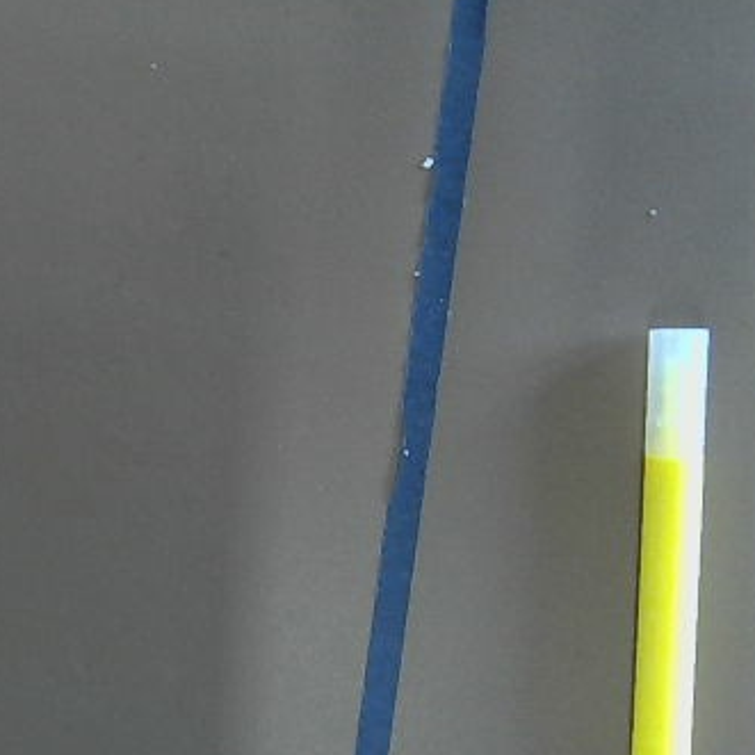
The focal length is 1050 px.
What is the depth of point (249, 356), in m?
0.31
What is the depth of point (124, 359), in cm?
31.5
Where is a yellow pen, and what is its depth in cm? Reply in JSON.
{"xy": [676, 347], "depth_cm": 29.1}
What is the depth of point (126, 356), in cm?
31.5
